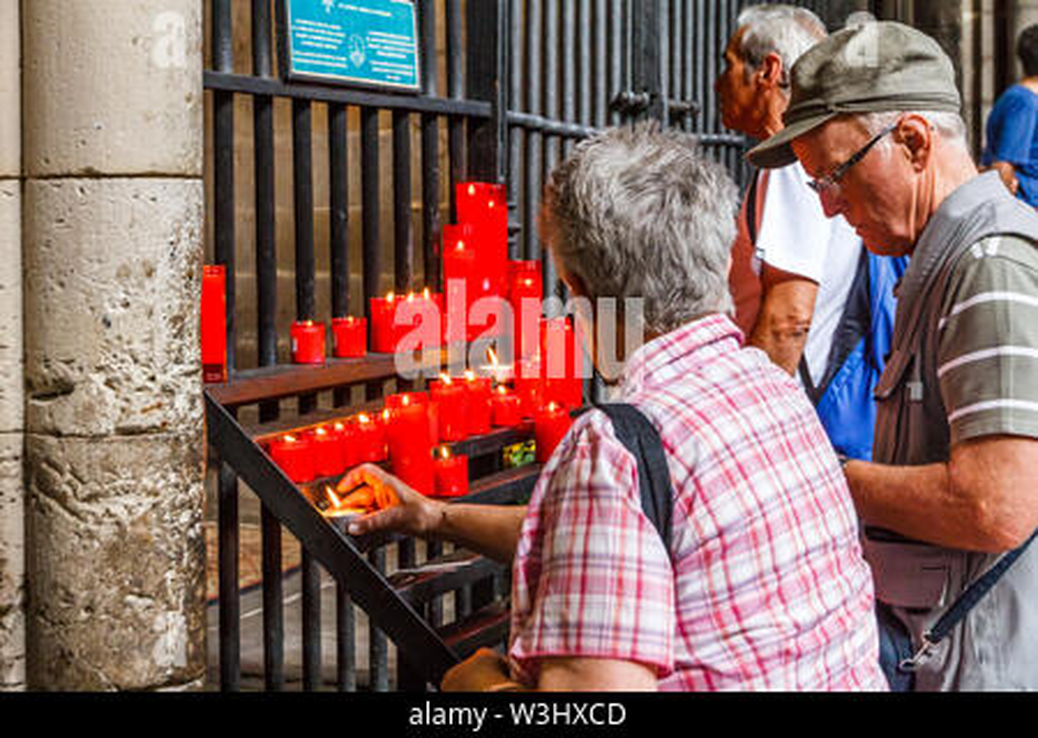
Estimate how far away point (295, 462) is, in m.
3.242
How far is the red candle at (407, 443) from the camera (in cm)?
354.1
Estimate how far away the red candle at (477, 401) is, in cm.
391.8
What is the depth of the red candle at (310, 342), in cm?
362.7
